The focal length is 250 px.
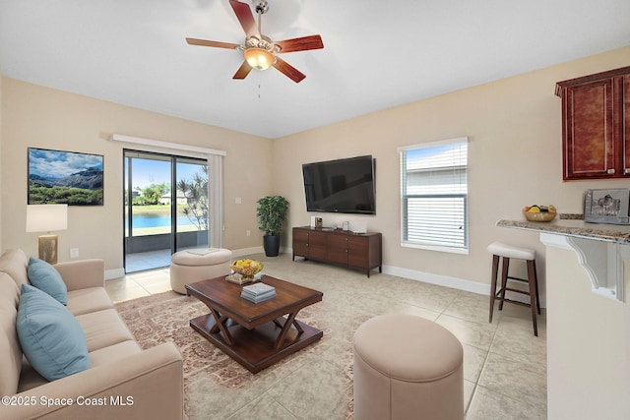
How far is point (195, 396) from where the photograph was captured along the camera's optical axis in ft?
5.15

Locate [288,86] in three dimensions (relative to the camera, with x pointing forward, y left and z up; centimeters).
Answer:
(346, 36, 170)

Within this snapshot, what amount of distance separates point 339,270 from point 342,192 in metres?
1.44

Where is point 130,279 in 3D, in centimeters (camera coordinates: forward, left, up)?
(386, 282, -107)

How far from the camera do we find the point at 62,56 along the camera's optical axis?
109 inches

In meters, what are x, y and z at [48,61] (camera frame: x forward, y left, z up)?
(2.85, 3.01, 1.68)

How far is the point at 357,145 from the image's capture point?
15.1ft

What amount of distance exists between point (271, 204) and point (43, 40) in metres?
3.87

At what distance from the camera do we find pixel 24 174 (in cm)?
330

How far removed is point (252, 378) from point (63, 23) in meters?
3.40

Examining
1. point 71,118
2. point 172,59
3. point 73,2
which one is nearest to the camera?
point 73,2

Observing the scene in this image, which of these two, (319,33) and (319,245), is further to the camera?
(319,245)

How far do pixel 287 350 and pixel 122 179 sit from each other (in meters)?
3.92

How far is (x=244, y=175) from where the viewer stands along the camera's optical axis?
224 inches

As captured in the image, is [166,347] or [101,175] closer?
[166,347]

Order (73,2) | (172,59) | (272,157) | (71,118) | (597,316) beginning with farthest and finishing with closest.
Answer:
(272,157) > (71,118) > (172,59) > (73,2) > (597,316)

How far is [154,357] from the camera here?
976 millimetres

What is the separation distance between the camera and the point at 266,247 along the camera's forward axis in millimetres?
5562

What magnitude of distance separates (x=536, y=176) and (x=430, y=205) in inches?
49.3

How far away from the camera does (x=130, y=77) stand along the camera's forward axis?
3193mm

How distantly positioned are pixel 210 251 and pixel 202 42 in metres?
2.46

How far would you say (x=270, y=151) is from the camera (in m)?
6.24

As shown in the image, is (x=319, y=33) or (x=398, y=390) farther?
(x=319, y=33)
